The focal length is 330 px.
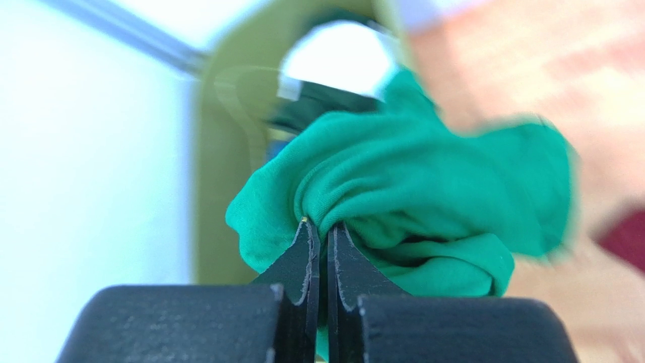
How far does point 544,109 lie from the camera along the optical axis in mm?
344

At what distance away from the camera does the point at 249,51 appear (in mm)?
428

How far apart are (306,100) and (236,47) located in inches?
5.08

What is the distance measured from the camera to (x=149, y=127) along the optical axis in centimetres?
38.1

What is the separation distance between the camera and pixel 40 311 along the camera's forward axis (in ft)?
0.86

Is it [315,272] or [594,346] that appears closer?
[315,272]

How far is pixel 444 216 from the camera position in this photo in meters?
0.13

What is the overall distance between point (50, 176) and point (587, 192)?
0.50m

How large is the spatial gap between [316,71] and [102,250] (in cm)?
27.9

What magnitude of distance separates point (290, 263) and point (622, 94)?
1.250ft

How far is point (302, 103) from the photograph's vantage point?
0.37m

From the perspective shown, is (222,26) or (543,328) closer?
(543,328)

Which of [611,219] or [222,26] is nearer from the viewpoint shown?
[611,219]

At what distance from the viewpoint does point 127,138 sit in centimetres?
35.6

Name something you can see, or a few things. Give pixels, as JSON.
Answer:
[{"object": "green t-shirt", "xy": [425, 189]}]

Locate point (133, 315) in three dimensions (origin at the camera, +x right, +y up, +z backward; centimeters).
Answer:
(-1.9, -1.3, -3.1)

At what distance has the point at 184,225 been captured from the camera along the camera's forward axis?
1.250 feet

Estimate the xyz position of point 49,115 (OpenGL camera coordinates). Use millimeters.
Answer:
(-258, 64, -300)
